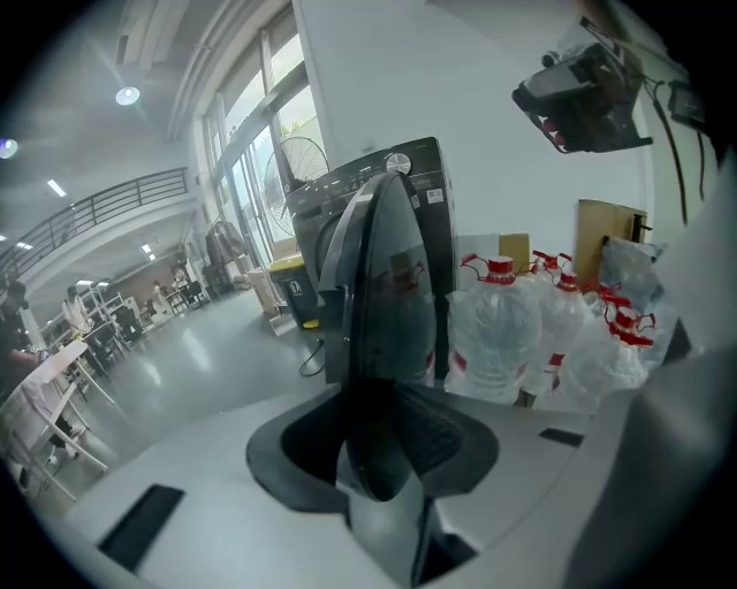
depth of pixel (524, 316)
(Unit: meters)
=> Roughly 0.325m.
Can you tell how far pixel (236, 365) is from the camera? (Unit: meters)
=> It's roughly 1.062m from the lens.
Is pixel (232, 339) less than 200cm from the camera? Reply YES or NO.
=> YES
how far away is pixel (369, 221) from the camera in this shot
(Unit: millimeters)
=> Pixel (369, 221) sits about 105mm away.
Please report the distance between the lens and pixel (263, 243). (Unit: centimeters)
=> 271.0cm, roughly.
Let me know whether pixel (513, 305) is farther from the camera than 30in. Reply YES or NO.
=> NO
